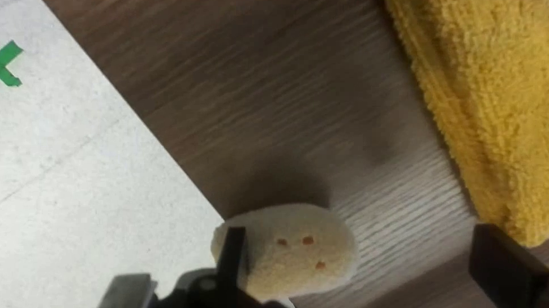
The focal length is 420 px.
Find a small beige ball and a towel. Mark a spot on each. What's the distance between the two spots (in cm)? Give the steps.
Small beige ball: at (295, 251), depth ≈ 16.1 cm
Towel: at (539, 105), depth ≈ 17.1 cm
Difference across the image ≈ 11.7 cm
Depth difference = 17.1 − 16.1 = 1.0 cm
Total distance = √(difference across the image² + depth difference²) = √(11.7² + 1.0²) = 11.7 cm
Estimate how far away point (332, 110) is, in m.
0.163
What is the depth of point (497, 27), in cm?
15.0
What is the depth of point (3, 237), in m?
0.889
